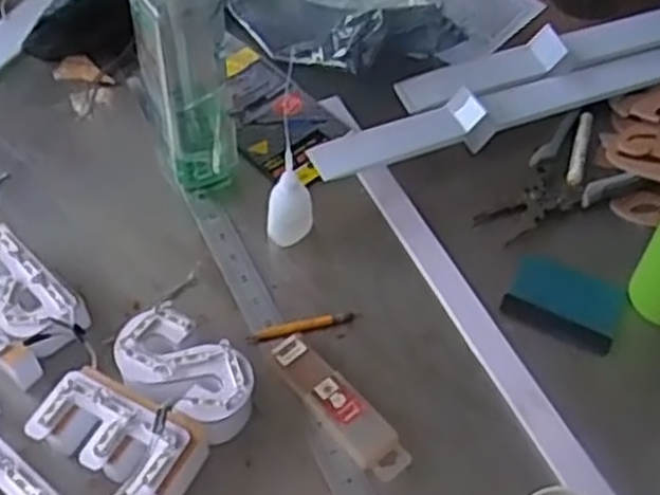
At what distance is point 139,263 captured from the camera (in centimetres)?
75.1

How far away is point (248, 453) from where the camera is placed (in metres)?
0.640

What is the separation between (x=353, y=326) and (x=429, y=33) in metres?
0.368

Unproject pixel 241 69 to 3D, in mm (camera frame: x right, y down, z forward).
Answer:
(-96, -195, 911)

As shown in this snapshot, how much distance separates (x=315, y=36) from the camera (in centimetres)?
88.4

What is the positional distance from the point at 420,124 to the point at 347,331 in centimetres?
23.6

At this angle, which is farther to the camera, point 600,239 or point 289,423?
point 600,239

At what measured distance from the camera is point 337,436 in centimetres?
64.6

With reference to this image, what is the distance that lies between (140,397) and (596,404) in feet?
1.206

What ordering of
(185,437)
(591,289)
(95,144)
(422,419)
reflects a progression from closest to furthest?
(185,437) < (422,419) < (591,289) < (95,144)

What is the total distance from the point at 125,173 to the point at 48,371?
0.713 ft

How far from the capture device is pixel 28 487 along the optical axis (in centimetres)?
57.8

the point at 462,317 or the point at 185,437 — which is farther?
the point at 462,317

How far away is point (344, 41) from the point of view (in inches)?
33.56

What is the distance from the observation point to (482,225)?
0.794 m

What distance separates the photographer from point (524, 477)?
0.635m

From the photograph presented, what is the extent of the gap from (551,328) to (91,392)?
0.386m

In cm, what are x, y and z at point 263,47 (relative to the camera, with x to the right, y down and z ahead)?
(-7.2, -21.8, 90.6)

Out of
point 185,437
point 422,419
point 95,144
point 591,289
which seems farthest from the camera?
point 95,144

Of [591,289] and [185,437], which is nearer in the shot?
[185,437]

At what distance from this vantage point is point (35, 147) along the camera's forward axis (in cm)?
83.0

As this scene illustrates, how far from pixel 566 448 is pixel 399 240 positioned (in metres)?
0.238

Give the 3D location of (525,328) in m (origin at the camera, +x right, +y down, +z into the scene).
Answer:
(0.172, 0.071, 0.726)
